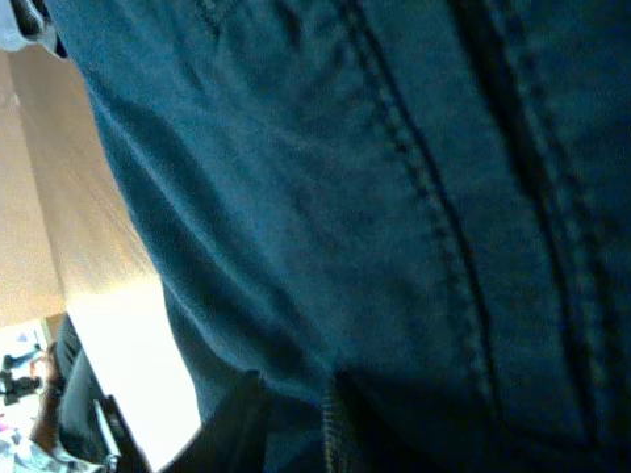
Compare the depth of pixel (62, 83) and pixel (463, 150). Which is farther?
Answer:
Of pixel (62, 83) and pixel (463, 150), the one sitting further away is pixel (62, 83).
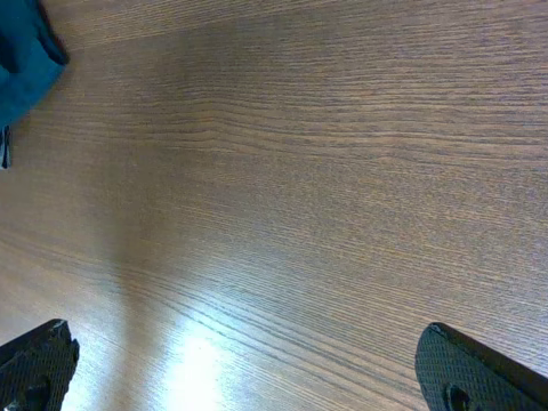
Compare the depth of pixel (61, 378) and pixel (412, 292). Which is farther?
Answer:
Of pixel (61, 378) and pixel (412, 292), the one sitting further away is pixel (412, 292).
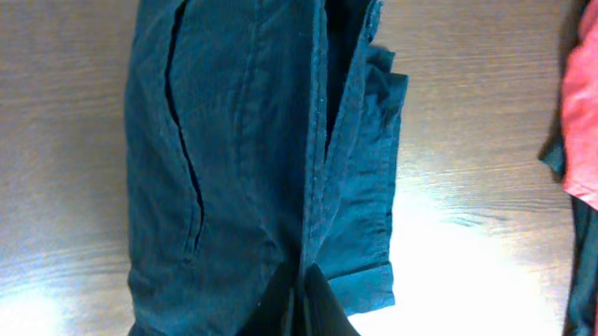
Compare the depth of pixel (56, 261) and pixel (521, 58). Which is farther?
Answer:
Of pixel (56, 261) and pixel (521, 58), the one sitting further away is pixel (521, 58).
